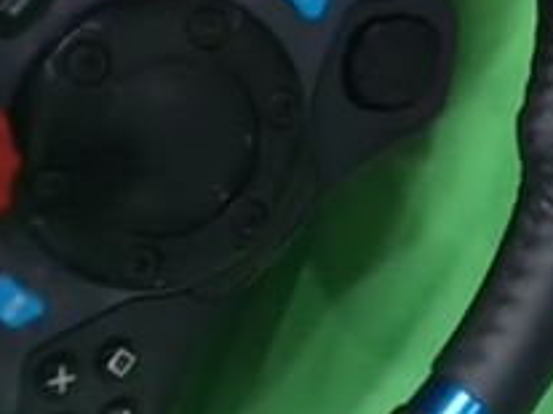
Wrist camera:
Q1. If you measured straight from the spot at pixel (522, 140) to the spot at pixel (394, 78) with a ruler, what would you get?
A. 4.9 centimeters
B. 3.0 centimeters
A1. A

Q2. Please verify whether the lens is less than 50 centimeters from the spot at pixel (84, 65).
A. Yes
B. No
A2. A

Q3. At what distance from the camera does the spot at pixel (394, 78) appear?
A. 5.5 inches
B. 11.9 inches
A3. B

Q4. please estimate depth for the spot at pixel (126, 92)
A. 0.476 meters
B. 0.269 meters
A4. B

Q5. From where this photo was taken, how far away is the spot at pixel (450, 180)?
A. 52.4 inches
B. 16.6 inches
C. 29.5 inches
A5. B

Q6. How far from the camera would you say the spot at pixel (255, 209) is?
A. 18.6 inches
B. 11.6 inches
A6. B

